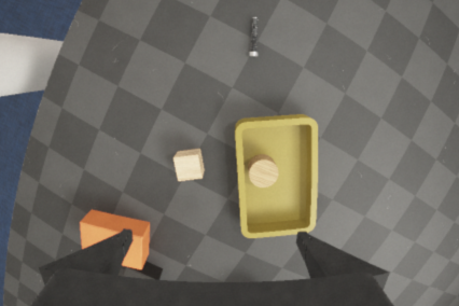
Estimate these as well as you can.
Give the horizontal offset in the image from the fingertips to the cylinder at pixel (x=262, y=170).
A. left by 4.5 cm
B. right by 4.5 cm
B.
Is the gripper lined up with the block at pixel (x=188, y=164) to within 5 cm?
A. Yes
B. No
A.
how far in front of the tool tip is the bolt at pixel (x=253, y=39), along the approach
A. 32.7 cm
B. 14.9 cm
B.
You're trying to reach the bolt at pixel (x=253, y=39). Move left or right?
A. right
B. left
A.
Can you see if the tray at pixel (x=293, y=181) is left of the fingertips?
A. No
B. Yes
A.
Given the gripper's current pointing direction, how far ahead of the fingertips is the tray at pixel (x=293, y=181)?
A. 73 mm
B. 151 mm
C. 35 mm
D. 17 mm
B.
